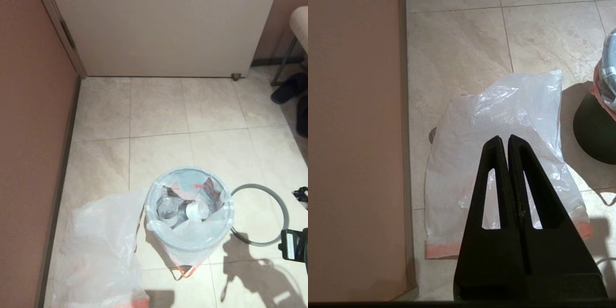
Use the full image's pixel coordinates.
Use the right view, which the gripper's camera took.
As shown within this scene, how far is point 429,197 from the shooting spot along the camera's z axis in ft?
1.960

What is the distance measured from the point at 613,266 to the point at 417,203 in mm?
473

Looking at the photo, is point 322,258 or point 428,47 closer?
point 322,258

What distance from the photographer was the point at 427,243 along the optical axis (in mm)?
601

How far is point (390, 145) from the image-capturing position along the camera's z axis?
0.550 metres

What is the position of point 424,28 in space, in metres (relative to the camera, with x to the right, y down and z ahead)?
(-0.115, -0.378, 0.858)

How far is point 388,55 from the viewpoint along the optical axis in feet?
2.015

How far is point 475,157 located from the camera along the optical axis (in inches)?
22.24

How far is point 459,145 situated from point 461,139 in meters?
0.015

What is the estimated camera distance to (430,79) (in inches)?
30.99

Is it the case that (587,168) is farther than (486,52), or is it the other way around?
(486,52)

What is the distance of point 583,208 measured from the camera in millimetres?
519

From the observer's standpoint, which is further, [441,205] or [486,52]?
[486,52]

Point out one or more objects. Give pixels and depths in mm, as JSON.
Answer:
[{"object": "new bag", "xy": [514, 111], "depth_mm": 521}, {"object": "bin", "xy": [602, 135], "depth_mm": 620}]

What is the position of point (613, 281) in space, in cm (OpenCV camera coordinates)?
(33.9, 28.6, 60.2)

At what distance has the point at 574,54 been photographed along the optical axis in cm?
82.6

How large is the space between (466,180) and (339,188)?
0.279 metres

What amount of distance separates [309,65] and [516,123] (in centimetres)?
32.8
